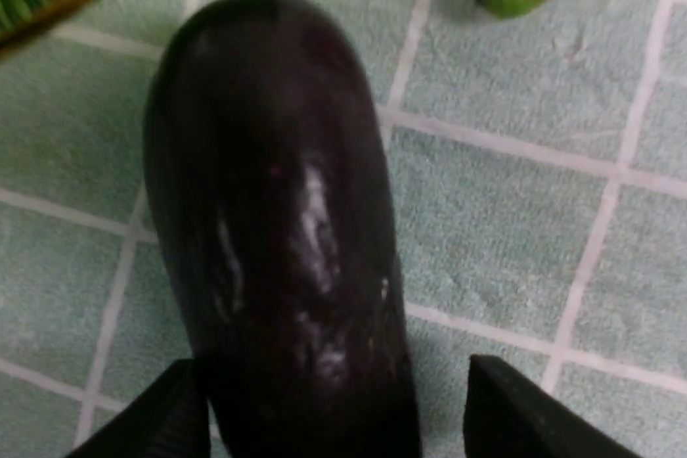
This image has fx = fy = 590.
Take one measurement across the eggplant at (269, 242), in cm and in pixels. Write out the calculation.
Real span ≈ 4.3 cm
Opposite edges: (162, 256), (394, 227)
Apparent span = sqrt((394 - 162)^2 + (256 - 227)^2) = 234 px
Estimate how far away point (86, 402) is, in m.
0.141
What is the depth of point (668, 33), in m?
0.125
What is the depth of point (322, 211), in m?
0.096
